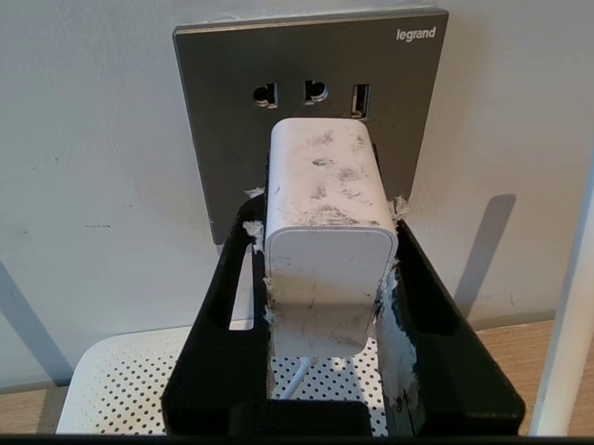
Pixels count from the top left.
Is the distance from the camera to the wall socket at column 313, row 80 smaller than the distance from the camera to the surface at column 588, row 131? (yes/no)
Yes.

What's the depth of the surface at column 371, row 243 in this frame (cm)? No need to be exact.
9 cm.

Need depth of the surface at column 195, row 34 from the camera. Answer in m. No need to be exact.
0.11 m.

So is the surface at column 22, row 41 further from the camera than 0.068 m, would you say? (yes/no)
Yes.

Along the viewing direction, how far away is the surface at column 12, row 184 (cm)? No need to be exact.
15 cm.

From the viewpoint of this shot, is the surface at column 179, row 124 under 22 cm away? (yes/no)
Yes.

